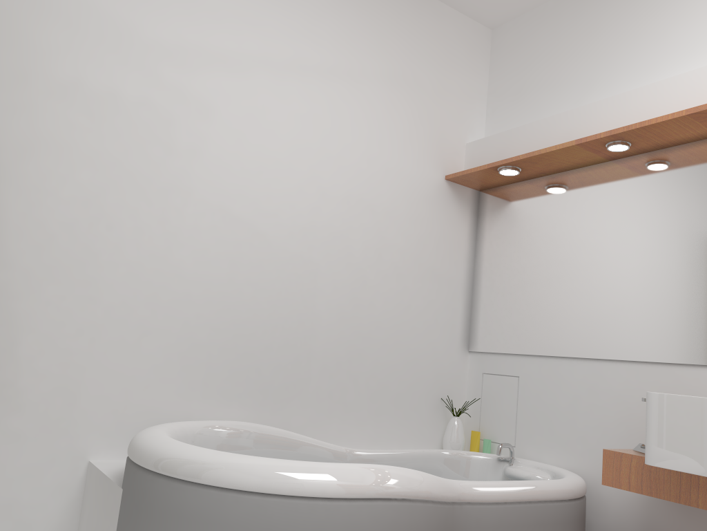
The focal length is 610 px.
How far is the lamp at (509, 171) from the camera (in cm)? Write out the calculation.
Edge pixels: (498, 170), (520, 170)
True size ~ 11.2 cm
Size in the image = 520 - 498 = 22 px
Distance from the camera = focal length * true size / size in the image = 610 * 11.2 / 22 = 310.5 cm
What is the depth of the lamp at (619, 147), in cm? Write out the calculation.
Edge pixels: (605, 146), (630, 145)
True size ~ 10.6 cm
Size in the image = sqrt((630 - 605)**2 + (146 - 145)**2) = 25 px
Distance from the camera = focal length * true size / size in the image = 610 * 10.6 / 25 = 258.6 cm
